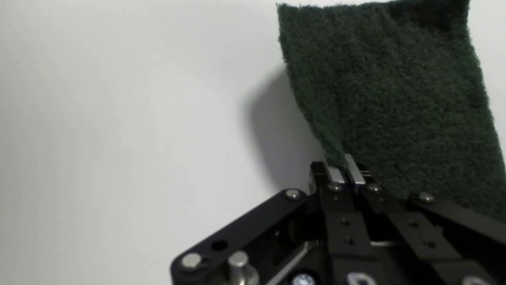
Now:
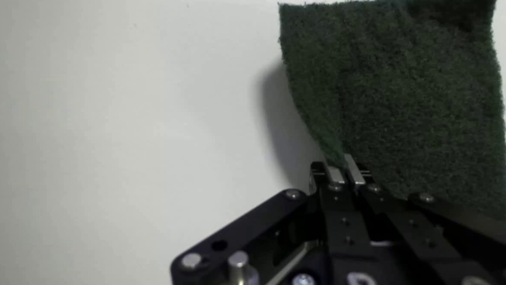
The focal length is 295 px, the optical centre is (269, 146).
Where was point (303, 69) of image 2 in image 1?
moved
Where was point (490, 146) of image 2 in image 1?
moved
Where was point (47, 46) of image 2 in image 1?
out of view
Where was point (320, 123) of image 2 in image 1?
moved
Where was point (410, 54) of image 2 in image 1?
moved
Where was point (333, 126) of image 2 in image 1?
moved
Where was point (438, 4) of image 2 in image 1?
moved
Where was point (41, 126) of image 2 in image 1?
out of view
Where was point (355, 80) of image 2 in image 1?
moved
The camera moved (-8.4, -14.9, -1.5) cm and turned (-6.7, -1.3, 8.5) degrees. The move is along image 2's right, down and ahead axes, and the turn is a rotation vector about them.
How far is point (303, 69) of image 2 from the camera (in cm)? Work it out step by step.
Same point in image 1: it moved, so can't triangulate
Depth by eye ≈ 16.1 cm
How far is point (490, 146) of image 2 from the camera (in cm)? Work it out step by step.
Same point in image 1: it moved, so can't triangulate
Depth by eye ≈ 15.8 cm
